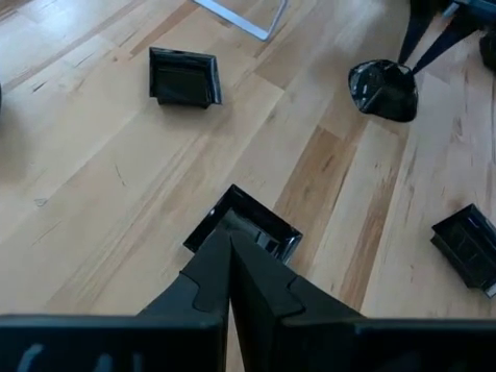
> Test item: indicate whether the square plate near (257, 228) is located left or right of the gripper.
Right, as far as I can tell.
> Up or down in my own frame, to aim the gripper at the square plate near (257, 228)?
It's down.
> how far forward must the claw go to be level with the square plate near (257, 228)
12.5 cm along the approach axis.
